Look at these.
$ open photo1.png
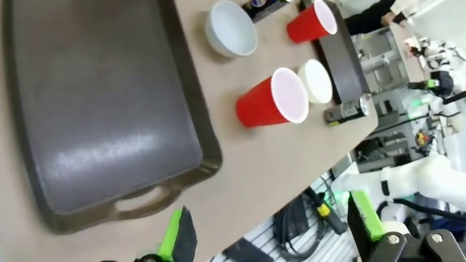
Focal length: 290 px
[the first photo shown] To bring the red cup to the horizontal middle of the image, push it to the left.
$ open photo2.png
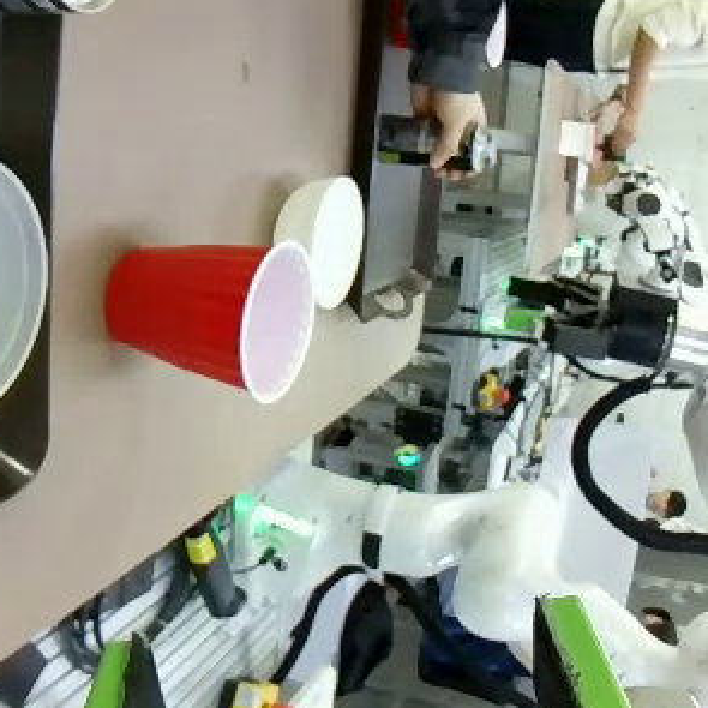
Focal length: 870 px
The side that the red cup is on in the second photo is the left.
